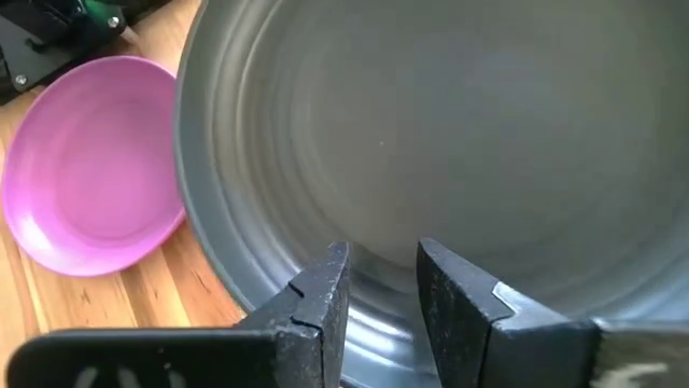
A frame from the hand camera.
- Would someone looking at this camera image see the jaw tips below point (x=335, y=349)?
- No.
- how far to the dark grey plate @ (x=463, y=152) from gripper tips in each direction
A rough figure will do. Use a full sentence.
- In the tool frame, the dark grey plate @ (x=463, y=152) is offset from the fingertips by 0.03 m to the right, 0.03 m up and 0.03 m forward.
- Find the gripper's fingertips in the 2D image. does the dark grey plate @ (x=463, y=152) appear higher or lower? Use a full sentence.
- In the 2D image, the dark grey plate @ (x=463, y=152) appears higher than the gripper's fingertips.
